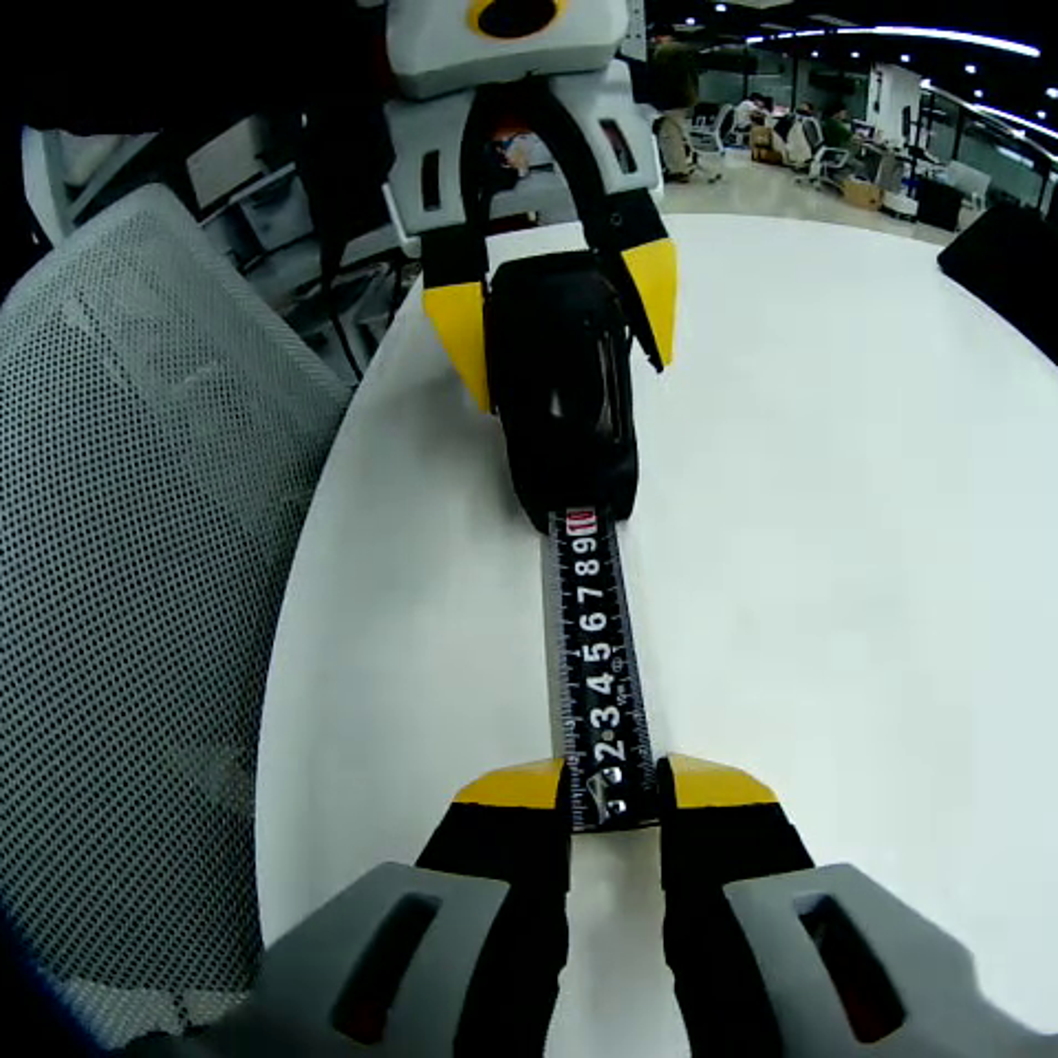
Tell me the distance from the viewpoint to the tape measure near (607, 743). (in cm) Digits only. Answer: 12
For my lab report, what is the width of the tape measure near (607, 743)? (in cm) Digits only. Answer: 2
